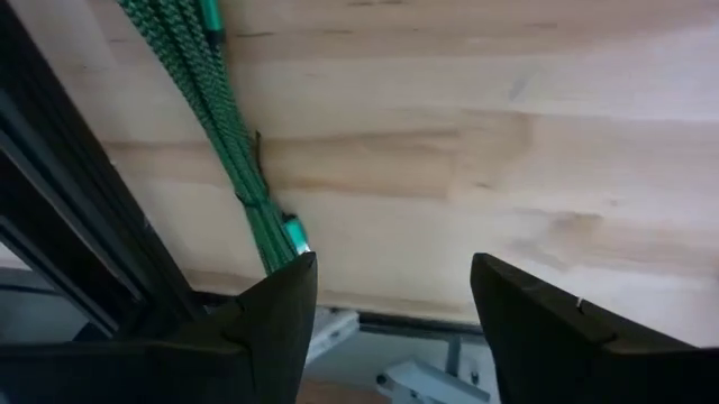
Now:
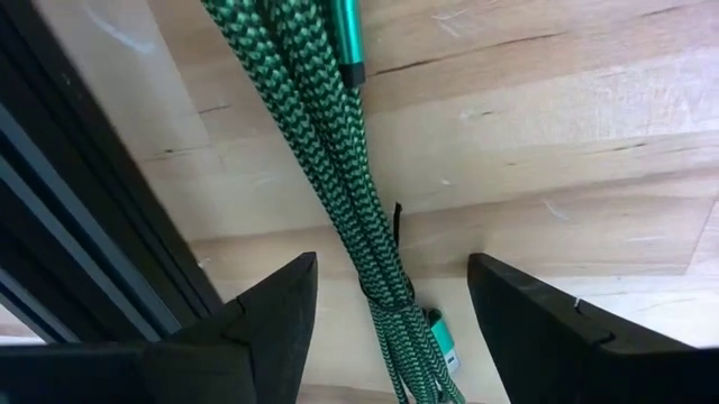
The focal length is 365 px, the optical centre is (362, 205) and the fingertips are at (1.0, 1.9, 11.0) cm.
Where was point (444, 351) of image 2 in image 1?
[297, 244]
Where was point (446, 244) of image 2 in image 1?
[294, 164]
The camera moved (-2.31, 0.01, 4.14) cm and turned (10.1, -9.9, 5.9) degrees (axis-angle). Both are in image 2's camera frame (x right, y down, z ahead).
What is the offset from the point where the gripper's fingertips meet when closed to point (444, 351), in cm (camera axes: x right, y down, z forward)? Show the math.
In image 1: (297, 244)
Lens distortion: small
Corrected for the turn = (297, 244) rotated by (-10.1, 9.9, -5.9) degrees = (367, 313)
Parallax in x = 367 − 444 = -77 px
Pixels from centre = 367 − 362 = 5 px
Depth = (focal length × move right − pixels from centre × move ahead) / parallax = (365 × (-2.31) − 5 × 4.14) / (-77) = (-843.15 − 20.7) / (-77) = -863.85 / (-77) = 11.2 cm
Right of the camera = (x − centre x) × depth / focal length = (444 − 362) × 11.2 / 365 = 2.5 cm
Down from the camera = (y − centre y) × depth / focal length = (351 − 205) × 11.2 / 365 = 4.5 cm
From the fingertips = (right, down, depth) − fingertips = (2.5, 4.5, 11.2) − (1.0, 1.9, 11.0) = (1.5, 2.6, 0.2) cm
Is that point where the fingertips would close? no
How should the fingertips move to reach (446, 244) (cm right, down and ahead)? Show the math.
In image 1: (294, 164)
Lens distortion: small
Corrected for the turn = (294, 164) rotated by (-10.1, 9.9, -5.9) degrees = (358, 233)
Parallax in x = 358 − 446 = -88 px
Pixels from centre = 358 − 362 = -4 px
Depth = (focal length × move right − pixels from centre × move ahead) / parallax = (365 × (-2.31) − (-4) × 4.14) / (-88) = (-843.15 − (-16.56)) / (-88) = -826.59 / (-88) = 9.4 cm
Right of the camera = (x − centre x) × depth / focal length = (446 − 362) × 9.4 / 365 = 2.2 cm
Down from the camera = (y − centre y) × depth / focal length = (244 − 205) × 9.4 / 365 = 1.0 cm
From the fingertips = (right, down, depth) − fingertips = (2.2, 1.0, 9.4) − (1.0, 1.9, 11.0) = (1.2, -0.9, -1.6) cm
Is that point where the fingertips would close? maybe
